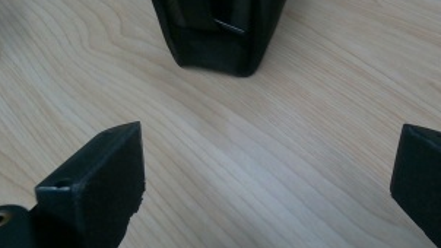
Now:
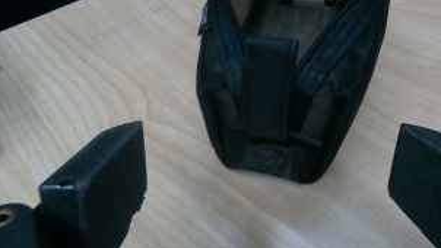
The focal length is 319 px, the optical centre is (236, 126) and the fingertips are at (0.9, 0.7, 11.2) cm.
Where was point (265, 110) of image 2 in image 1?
out of view
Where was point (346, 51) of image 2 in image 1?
out of view
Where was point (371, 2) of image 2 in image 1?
out of view
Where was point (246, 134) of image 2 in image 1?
[189, 29]
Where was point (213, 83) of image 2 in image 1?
out of view
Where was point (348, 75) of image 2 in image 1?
out of view
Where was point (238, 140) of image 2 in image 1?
[186, 37]
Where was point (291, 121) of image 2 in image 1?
[219, 11]
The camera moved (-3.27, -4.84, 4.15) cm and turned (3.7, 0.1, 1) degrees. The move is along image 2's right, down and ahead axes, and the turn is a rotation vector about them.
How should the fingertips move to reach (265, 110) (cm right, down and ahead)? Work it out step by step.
Same point in image 1: out of view, so can't triangulate
Depth by eye ≈ 12.3 cm
Right of the camera = (x - centre x) * depth / focal length = (265 - 236) * 12.3 / 319 = 1.1 cm
Down from the camera = (y - centre y) * depth / focal length = (110 - 126) * 12.3 / 319 = -0.6 cm
Offset = (right, down, depth) - fingertips = (1.1, -0.6, 12.3) - (0.9, 0.7, 11.2) = (0.2, -1.3, 1.1) cm
If I closed now, would that point be between the fingertips? maybe
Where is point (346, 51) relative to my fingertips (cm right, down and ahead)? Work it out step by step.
Same point in image 1: out of view, so can't triangulate
Depth by eye ≈ 12.2 cm
Right of the camera = (x - centre x) * depth / focal length = (346 - 236) * 12.2 / 319 = 4.2 cm
Down from the camera = (y - centre y) * depth / focal length = (51 - 126) * 12.2 / 319 = -2.9 cm
Offset = (right, down, depth) - fingertips = (4.2, -2.9, 12.2) - (0.9, 0.7, 11.2) = (3.3, -3.6, 1.0) cm
If I closed now, would that point be between the fingertips? no
